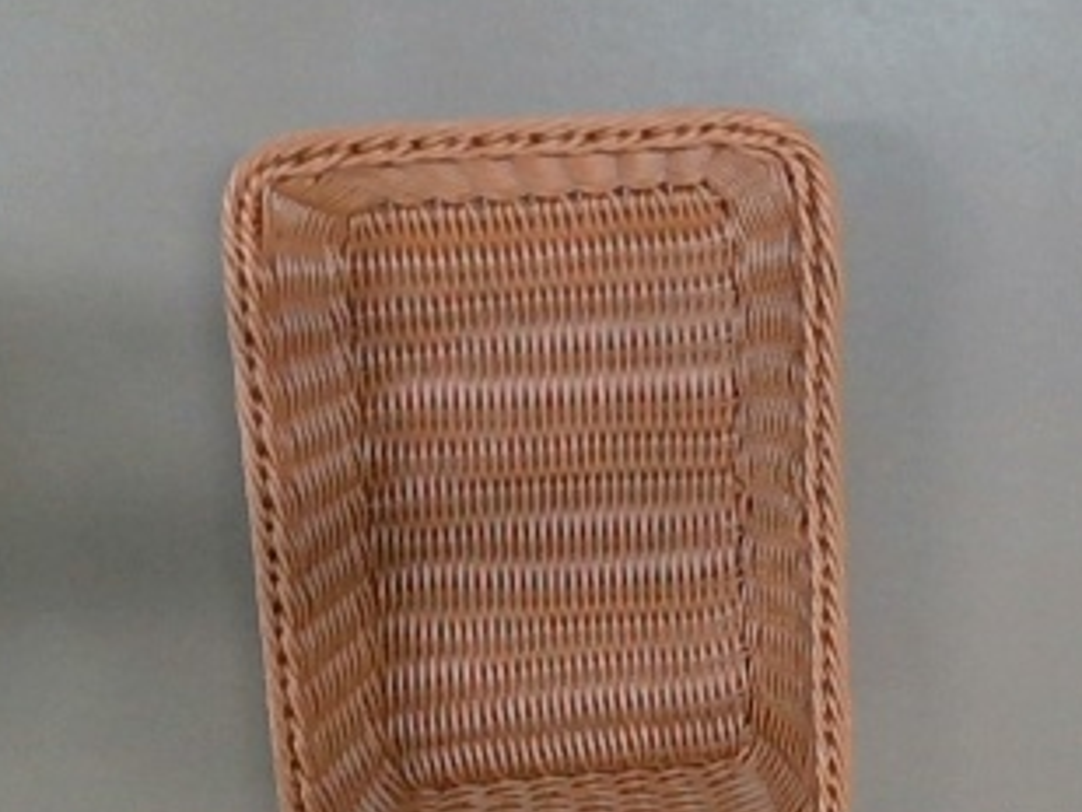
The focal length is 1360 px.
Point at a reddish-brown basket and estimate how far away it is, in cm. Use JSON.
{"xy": [537, 344], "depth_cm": 60.4}
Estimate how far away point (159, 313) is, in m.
0.602
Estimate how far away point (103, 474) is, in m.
0.614
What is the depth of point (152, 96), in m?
0.586
